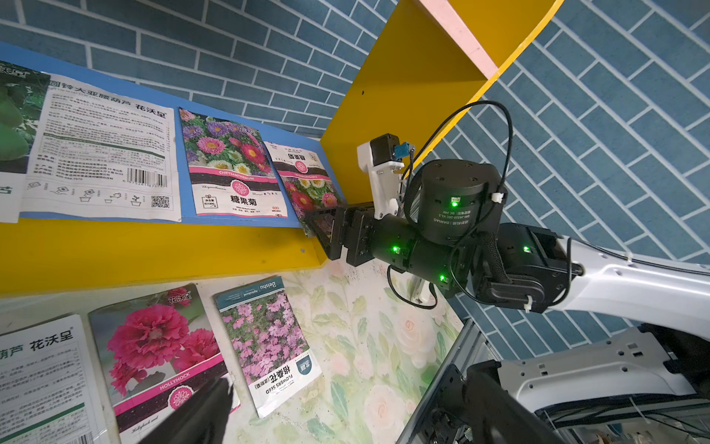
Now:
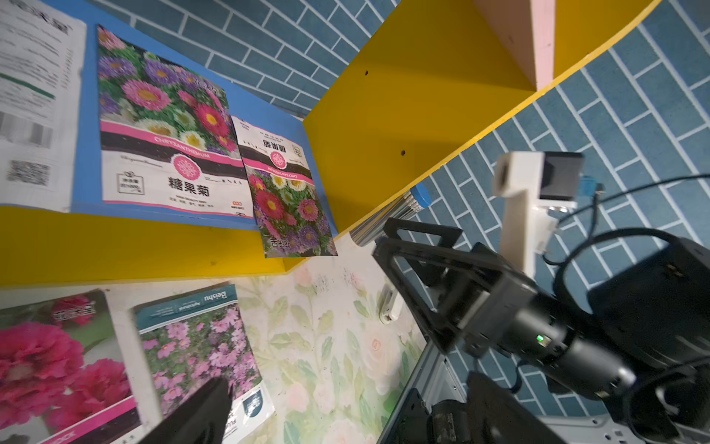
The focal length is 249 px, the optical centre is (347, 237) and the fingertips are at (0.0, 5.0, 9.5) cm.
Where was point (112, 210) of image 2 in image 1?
[202, 219]
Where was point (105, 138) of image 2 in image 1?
[192, 176]
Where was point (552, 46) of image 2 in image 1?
[481, 49]
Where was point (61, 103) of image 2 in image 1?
[168, 159]
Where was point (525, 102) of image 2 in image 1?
[477, 94]
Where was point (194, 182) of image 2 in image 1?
[246, 197]
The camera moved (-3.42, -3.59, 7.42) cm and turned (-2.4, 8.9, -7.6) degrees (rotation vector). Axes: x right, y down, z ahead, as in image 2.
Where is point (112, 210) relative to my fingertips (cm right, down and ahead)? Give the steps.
Match in image 1: (202, 219)
Lens distortion: small
Corrected for the turn = (202, 219) rotated by (2.4, -8.9, 7.6) degrees = (149, 182)
Parallax in x = 149 - 112 = 37 px
Pixels from centre = 149 - 347 = -198 px
Depth = (focal length * move right - pixels from centre * move ahead) / parallax = (249 * (-3.42) - (-198) * 7.42) / 37 = (-851.58 - (-1469.16)) / 37 = 617.58 / 37 = 16.7 cm
Right of the camera = (x - centre x) * depth / focal length = (112 - 347) * 16.7 / 249 = -15.8 cm
Down from the camera = (y - centre y) * depth / focal length = (210 - 237) * 16.7 / 249 = -1.8 cm
Offset = (right, down, depth) - fingertips = (-15.8, -1.8, 16.7) - (0.0, 5.0, 9.5) = (-15.8, -6.8, 7.2) cm
Would the fingertips close on that exact spot? no
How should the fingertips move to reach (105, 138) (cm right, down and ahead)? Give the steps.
Match in image 1: (192, 176)
Lens distortion: small
Corrected for the turn = (192, 176) rotated by (2.4, -8.9, 7.6) degrees = (141, 131)
Parallax in x = 141 - 105 = 36 px
Pixels from centre = 141 - 347 = -206 px
Depth = (focal length * move right - pixels from centre * move ahead) / parallax = (249 * (-3.42) - (-206) * 7.42) / 36 = (-851.58 - (-1528.52)) / 36 = 676.94 / 36 = 18.8 cm
Right of the camera ~ -18.3 cm
Down from the camera ~ -7.1 cm
Offset = (right, down, depth) - fingertips = (-18.3, -7.1, 18.8) - (0.0, 5.0, 9.5) = (-18.3, -12.1, 9.3) cm
Would the fingertips close on that exact spot? no
